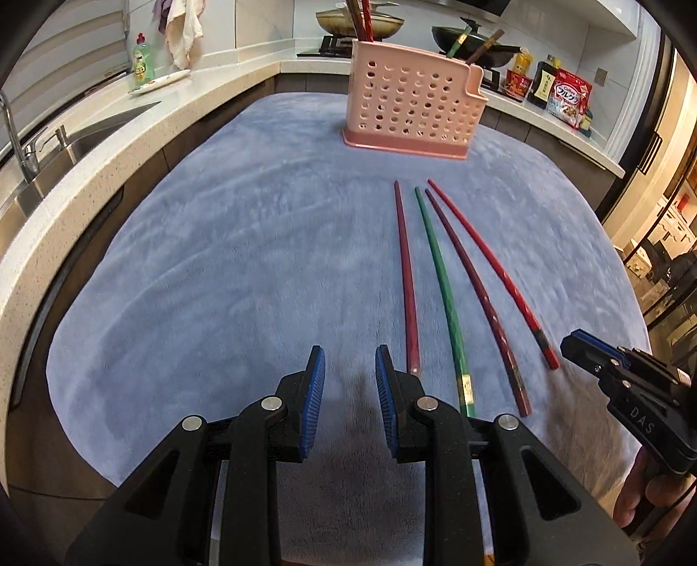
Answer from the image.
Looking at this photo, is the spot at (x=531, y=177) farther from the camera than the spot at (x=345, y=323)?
yes
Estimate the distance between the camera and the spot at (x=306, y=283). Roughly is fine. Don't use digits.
nineteen centimetres
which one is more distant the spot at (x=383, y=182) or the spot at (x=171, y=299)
the spot at (x=383, y=182)
